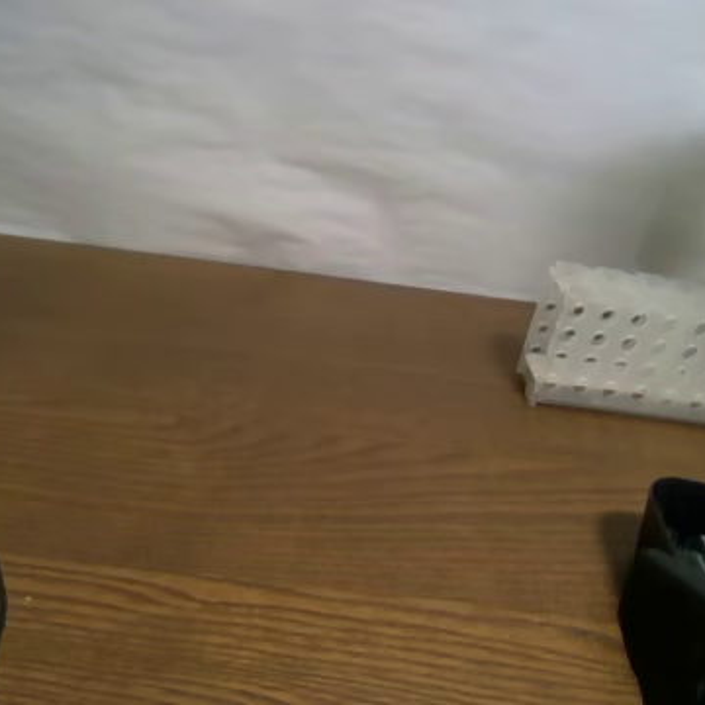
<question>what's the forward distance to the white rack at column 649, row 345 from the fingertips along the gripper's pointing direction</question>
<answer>Around 0.350 metres to go.</answer>
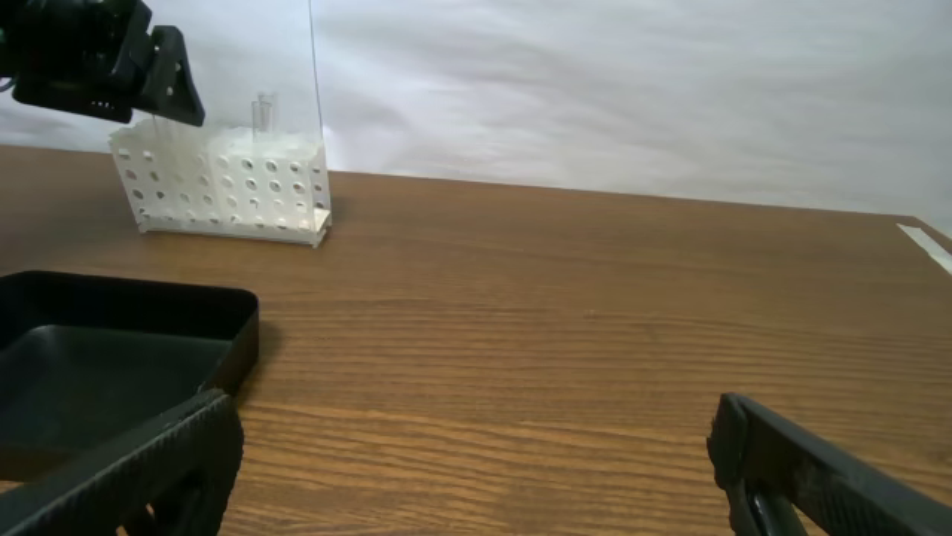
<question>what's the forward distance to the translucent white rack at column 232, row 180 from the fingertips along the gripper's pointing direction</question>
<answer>Around 0.349 metres to go.</answer>
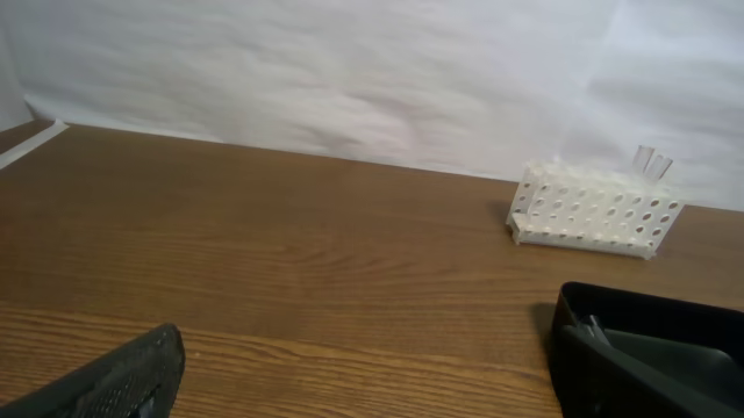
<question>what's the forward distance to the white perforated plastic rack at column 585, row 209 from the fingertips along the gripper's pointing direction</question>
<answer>Around 0.350 metres to go.</answer>
